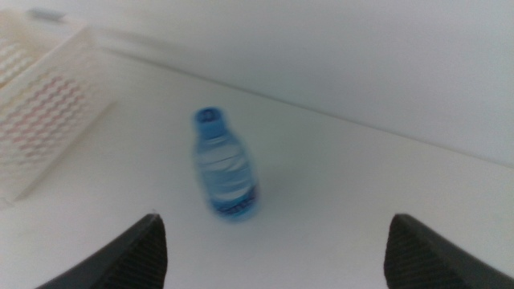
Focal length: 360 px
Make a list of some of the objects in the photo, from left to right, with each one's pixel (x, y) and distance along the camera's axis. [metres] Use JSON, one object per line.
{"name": "white plastic basket", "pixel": [52, 87], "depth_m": 0.493}
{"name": "blue plastic bottle", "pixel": [223, 166], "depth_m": 0.372}

